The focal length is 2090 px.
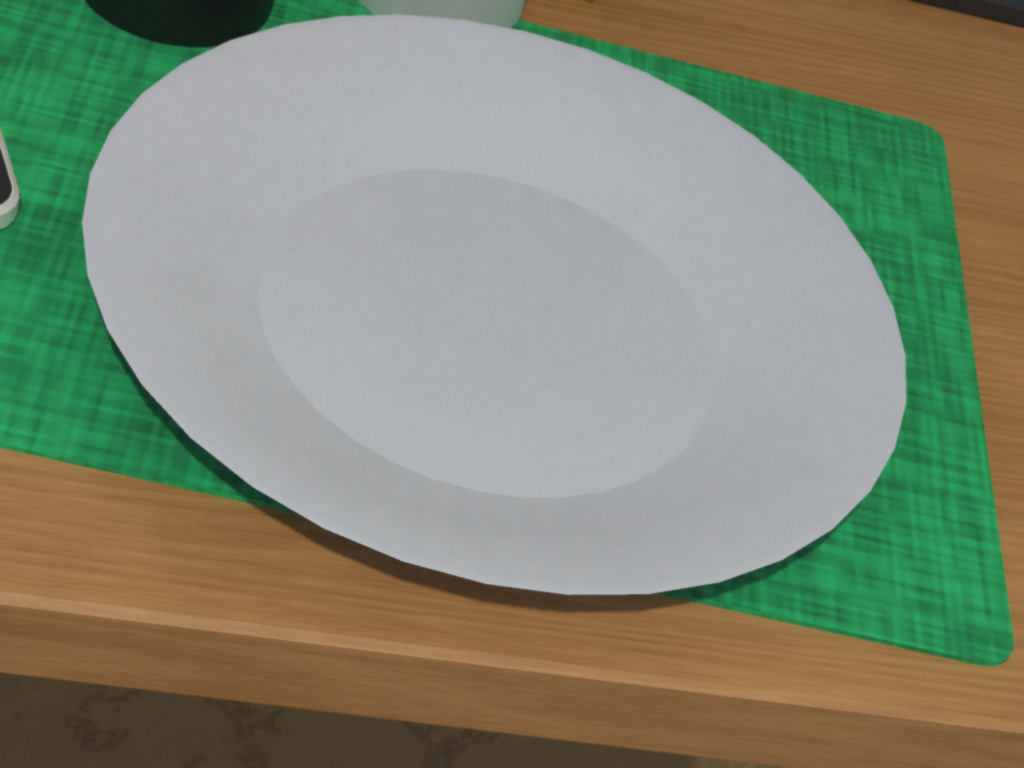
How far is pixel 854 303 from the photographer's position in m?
0.573

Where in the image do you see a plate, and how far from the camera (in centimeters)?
(494, 304), 56.1 centimeters

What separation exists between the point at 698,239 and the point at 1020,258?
116 mm

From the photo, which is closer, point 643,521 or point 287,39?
point 643,521

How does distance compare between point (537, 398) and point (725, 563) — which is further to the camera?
point (537, 398)

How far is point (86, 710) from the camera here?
124.5cm

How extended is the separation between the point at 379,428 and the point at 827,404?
0.120 meters

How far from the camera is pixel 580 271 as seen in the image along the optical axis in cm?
58.0

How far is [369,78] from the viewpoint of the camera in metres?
0.600

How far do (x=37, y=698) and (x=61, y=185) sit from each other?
74.3 centimetres

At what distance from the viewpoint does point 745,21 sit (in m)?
0.706

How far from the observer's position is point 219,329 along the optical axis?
521 mm

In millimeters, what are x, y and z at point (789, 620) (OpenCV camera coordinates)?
(68, 58, 512)

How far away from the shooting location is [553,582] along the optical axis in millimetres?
468

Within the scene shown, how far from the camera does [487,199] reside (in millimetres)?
593

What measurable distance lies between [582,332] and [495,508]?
7.7 centimetres

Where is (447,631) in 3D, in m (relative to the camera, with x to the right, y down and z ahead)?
(-0.015, 0.057, 0.484)

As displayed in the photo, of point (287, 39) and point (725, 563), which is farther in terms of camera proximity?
point (287, 39)
